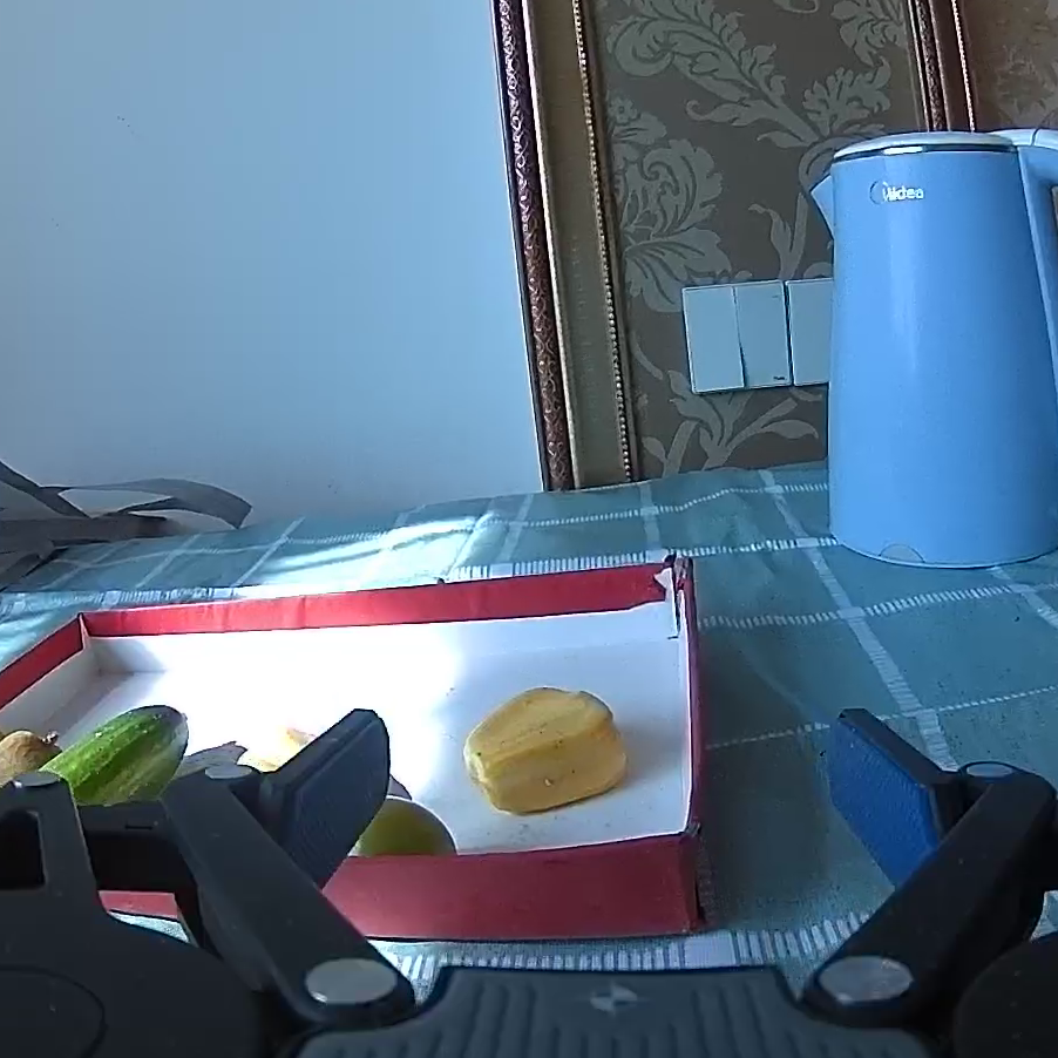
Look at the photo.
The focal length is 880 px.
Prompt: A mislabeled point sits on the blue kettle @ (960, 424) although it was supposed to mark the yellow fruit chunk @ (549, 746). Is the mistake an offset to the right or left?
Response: Right

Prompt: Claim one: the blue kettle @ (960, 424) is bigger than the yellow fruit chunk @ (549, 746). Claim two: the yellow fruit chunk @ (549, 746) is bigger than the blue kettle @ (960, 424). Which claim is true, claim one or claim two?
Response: Claim one

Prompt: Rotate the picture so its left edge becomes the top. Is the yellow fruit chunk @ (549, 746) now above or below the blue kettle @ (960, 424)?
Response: Above

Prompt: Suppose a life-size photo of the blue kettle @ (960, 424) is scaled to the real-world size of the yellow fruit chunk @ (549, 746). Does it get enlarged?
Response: No

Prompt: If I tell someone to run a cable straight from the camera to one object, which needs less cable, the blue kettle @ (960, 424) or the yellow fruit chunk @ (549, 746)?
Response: The yellow fruit chunk

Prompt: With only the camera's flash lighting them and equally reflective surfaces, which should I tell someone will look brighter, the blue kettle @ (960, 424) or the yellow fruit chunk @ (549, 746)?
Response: The yellow fruit chunk

